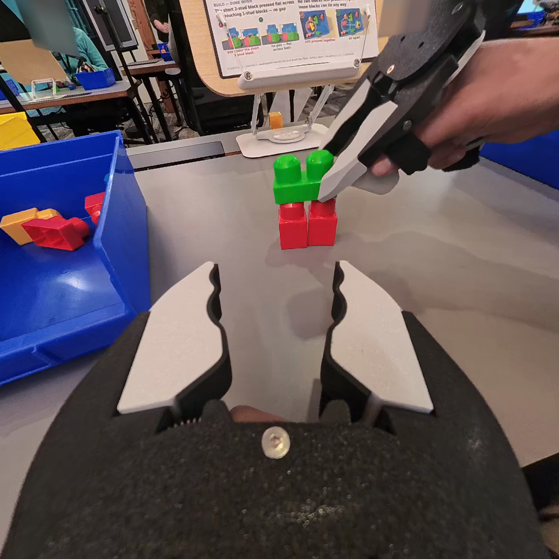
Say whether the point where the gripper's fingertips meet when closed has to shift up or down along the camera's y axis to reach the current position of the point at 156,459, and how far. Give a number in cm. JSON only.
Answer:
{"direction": "down", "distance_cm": 4.5}

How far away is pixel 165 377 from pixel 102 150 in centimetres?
39.6

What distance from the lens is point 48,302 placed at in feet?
0.819

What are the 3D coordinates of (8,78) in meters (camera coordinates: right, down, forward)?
(-2.128, -1.575, 1.840)

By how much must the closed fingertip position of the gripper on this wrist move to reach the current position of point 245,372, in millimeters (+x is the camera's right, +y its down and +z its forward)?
(-26, 83, 42)

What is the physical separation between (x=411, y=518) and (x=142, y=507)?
0.152ft

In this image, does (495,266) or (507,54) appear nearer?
(507,54)

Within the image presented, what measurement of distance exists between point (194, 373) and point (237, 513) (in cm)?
3.4

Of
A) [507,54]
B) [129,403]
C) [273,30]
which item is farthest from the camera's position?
[273,30]

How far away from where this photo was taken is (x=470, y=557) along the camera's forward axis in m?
0.036

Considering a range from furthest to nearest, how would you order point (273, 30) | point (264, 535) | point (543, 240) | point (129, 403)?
point (273, 30) → point (543, 240) → point (129, 403) → point (264, 535)

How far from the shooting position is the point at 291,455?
0.155 ft

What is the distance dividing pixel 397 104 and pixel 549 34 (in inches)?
145.76

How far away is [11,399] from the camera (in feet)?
0.603

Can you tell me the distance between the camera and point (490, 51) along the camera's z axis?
159mm

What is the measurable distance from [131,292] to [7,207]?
0.318 metres

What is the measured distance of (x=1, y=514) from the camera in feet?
0.453

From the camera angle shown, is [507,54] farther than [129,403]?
Yes

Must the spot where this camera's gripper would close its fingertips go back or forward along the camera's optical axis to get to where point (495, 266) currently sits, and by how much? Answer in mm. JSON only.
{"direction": "forward", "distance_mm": 97}

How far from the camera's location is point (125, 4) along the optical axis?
3.544 metres

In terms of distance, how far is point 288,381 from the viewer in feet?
0.584

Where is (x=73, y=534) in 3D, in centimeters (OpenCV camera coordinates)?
(-3.3, 4.1, 3.8)

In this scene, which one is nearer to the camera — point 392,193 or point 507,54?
point 507,54

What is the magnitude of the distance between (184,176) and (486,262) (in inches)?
19.20

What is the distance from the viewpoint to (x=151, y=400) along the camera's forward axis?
0.198 feet

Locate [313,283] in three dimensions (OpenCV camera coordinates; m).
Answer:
(0.035, 0.004, 0.244)

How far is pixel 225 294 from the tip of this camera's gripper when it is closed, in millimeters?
116
